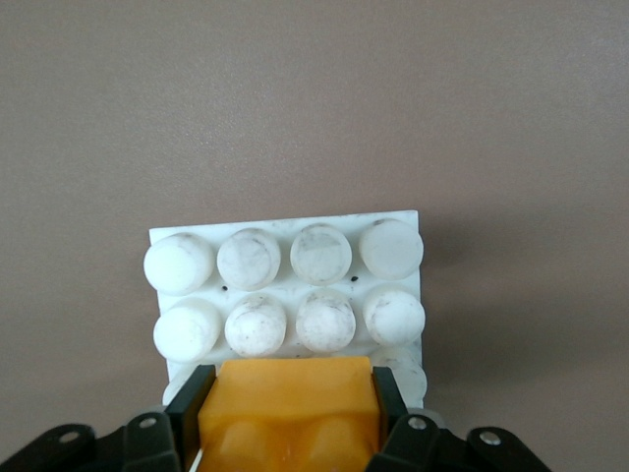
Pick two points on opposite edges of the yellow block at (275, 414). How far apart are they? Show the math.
Real size ≈ 5.8 cm
Opposite edges: (199, 414), (377, 414)
Size in pixels = 377 - 199 = 178 px
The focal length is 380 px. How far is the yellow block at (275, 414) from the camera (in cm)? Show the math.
Distance from the camera = focal length · real size / size in pixels = 380 · 5.8 / 178 = 12.4 cm
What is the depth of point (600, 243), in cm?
19.4
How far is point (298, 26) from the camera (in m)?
0.175
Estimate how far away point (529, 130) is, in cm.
18.5
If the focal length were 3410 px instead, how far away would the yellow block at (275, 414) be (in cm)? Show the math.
Distance from the camera = focal length · real size / size in pixels = 3410 · 5.8 / 178 = 111.1 cm
